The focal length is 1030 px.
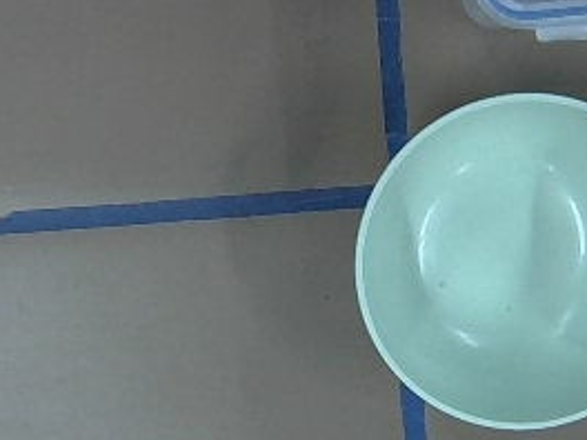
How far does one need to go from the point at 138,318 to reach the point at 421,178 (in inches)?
5.59

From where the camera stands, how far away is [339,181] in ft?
1.53

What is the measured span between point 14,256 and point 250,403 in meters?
0.13

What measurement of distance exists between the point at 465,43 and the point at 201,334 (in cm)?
17.6

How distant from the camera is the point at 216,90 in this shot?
0.46 meters

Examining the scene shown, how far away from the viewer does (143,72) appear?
461mm

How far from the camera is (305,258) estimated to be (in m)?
0.47

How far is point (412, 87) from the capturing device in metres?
0.46

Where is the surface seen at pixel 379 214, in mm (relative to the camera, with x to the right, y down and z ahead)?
(35, -2, 418)

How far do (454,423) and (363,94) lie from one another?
0.512 feet

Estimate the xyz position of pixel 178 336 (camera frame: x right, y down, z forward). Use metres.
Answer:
(-0.052, 0.053, 0.469)

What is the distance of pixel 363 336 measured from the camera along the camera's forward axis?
0.47 meters

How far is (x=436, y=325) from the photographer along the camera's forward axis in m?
0.46

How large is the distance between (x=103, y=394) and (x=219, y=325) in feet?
0.20

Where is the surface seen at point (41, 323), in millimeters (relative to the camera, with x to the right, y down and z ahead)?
(-115, 47, 468)

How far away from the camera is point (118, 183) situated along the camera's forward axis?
46.4 centimetres

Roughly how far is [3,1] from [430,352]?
0.24 m

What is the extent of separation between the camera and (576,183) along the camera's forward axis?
44.7 centimetres
